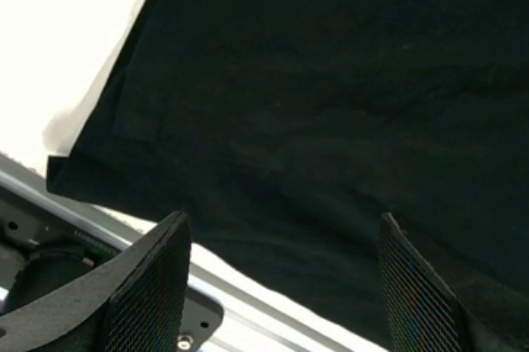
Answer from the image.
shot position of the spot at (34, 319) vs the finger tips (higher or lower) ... lower
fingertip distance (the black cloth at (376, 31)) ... 16cm
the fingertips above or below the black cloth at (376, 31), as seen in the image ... below
